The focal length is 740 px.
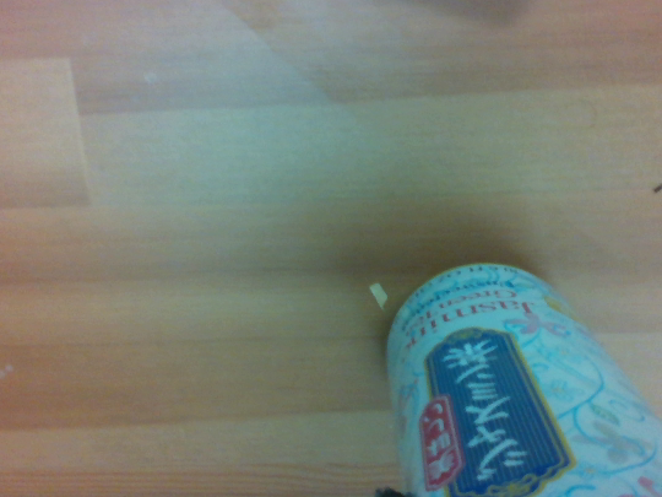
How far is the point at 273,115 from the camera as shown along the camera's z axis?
0.729 feet

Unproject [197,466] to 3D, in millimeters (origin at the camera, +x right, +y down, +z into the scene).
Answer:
(-45, 74, 255)

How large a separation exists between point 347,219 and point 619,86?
0.290ft

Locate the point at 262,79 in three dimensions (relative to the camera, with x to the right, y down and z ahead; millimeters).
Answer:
(-20, -50, 219)

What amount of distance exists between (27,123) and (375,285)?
4.59 inches

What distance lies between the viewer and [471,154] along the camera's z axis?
8.74 inches

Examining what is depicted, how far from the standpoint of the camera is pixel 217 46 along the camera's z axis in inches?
8.56

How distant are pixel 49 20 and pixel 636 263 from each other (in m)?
0.190

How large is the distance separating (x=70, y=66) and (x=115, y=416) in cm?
11.4

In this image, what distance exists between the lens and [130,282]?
23.9cm

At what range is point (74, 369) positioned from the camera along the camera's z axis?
0.248 metres

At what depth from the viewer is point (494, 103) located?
0.218 meters

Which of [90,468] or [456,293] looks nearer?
[456,293]

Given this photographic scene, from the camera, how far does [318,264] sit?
0.767ft

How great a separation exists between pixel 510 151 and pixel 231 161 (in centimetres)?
8.4

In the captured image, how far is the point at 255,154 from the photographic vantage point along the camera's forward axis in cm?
22.5

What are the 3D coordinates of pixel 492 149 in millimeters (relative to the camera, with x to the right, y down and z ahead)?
(48, -30, 221)

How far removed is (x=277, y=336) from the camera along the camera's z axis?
24.1cm

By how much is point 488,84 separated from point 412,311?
70 millimetres
